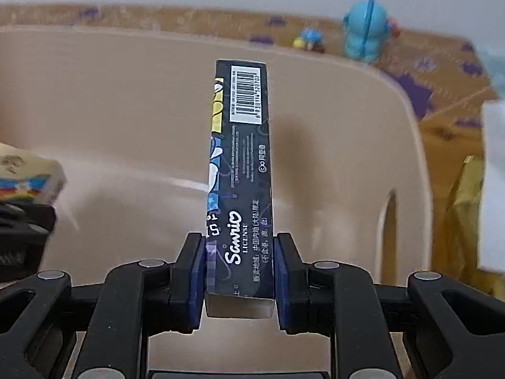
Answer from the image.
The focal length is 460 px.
Prompt: the tissue box seen at (238,199) how wide
Use cm.
Response: 1.9 cm.

Prompt: From the camera, how far is the beige plastic bin in cm?
Response: 30.8 cm.

Prompt: What is the depth value of the tissue box seen at (238,199) in cm?
Response: 14.3 cm.

